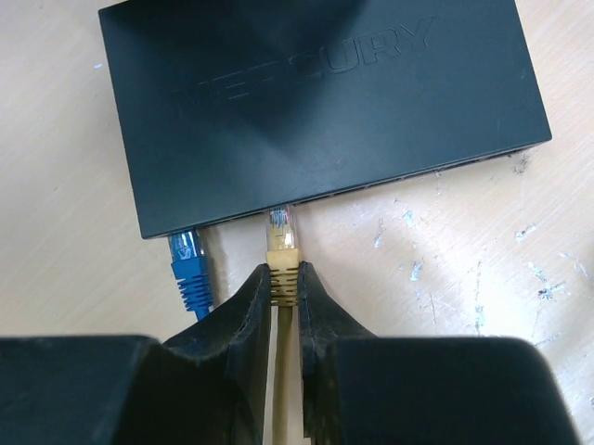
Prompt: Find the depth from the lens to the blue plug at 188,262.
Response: About 15.1 cm.

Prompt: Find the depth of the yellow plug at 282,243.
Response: About 14.4 cm.

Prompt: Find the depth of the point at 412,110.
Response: About 13.1 cm.

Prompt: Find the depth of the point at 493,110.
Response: About 12.8 cm.

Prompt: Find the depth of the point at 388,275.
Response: About 15.4 cm.

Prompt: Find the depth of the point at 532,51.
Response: About 15.1 cm.

